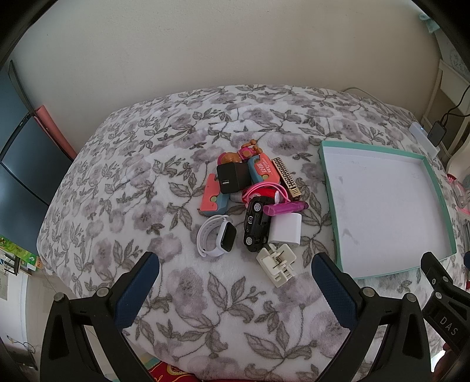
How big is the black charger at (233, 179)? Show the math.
True size ≈ 4.3 cm
Edges: (231, 162), (236, 192)
Size in the image = √((236 − 231)² + (192 − 162)²) = 30 px
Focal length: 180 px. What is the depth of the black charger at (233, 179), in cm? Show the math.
Distance from the camera = focal length × true size ÷ size in the image = 180 × 4.3 ÷ 30 = 25.8 cm
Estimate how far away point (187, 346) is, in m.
0.186
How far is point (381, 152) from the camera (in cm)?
26.9
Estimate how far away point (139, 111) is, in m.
0.561
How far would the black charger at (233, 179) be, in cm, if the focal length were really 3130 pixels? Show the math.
Distance from the camera = focal length × true size ÷ size in the image = 3130 × 4.3 ÷ 30 = 448.6 cm
